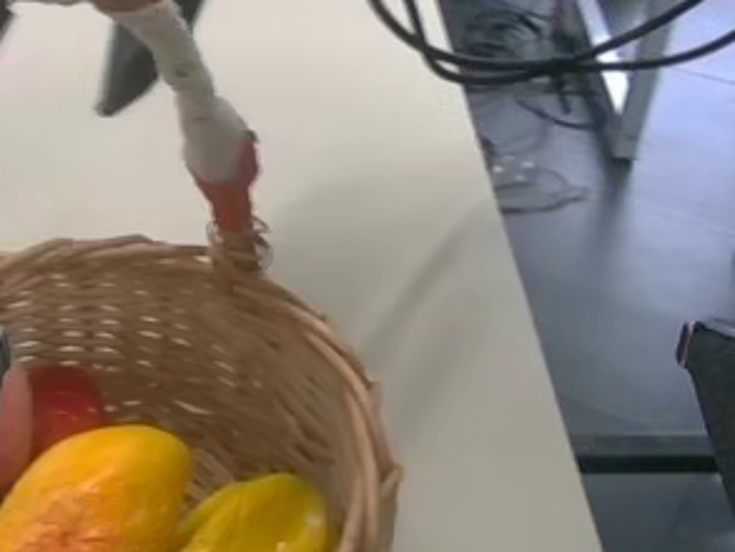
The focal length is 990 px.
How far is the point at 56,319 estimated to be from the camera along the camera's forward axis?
0.366 m

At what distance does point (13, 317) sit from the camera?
0.358 m

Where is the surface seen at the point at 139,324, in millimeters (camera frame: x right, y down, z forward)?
(-88, 19, 374)

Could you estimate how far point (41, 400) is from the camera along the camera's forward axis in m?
0.362

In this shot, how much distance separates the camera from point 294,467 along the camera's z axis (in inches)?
13.93

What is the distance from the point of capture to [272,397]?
14.04 inches

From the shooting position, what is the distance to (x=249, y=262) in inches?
13.40

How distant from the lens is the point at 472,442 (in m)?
0.420

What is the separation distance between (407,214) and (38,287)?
0.736ft

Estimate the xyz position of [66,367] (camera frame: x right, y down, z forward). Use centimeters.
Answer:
(-11.8, 3.6, 37.6)

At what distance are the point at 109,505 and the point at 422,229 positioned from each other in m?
0.270

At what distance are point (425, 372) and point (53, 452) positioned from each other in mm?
189

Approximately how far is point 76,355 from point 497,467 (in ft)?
0.572

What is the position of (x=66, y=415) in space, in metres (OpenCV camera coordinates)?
(-0.112, 0.052, 0.359)

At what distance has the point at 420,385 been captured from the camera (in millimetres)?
442

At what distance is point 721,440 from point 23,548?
222 mm

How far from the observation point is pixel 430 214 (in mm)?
528
